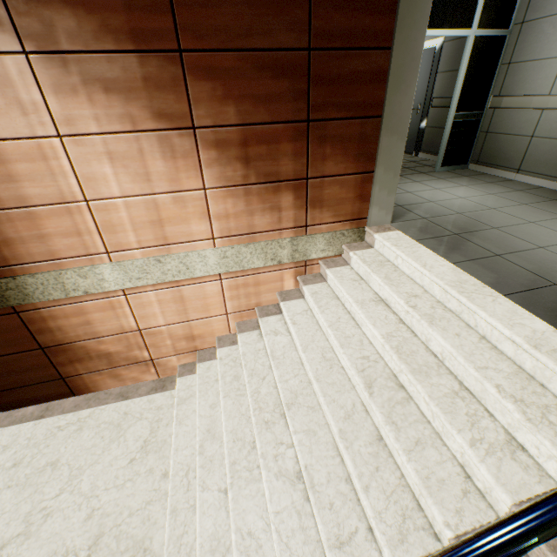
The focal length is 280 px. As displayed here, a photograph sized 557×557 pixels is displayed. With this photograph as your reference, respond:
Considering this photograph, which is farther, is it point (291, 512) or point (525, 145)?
point (525, 145)

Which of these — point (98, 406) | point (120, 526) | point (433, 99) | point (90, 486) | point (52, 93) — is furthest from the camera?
point (433, 99)

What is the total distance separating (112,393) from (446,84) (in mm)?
7935

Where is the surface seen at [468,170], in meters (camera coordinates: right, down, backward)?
(3.65, -2.08, -5.34)

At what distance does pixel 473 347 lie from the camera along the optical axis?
73.5 inches

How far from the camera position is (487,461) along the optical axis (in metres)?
1.45

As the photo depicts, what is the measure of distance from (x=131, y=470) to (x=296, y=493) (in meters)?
1.81

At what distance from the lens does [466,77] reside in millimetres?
4574

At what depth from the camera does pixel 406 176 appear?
5133 millimetres

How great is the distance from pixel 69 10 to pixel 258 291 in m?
2.68

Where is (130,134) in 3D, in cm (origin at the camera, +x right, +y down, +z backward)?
(-119, -116, -224)

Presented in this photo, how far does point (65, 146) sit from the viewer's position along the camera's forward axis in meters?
2.18

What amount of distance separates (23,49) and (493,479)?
377cm

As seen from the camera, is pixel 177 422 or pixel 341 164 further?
pixel 177 422

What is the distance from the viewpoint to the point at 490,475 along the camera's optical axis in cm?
139

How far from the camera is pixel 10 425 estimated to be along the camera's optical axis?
3.20m

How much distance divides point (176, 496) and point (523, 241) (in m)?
4.02

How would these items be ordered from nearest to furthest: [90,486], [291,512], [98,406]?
[291,512]
[90,486]
[98,406]

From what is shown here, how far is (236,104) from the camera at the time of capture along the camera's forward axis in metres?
2.31

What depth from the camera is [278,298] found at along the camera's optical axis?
3291 millimetres

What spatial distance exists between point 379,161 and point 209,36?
1.82 m

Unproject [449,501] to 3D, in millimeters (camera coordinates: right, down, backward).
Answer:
(893, 1166, -1454)

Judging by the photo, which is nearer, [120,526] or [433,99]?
[120,526]
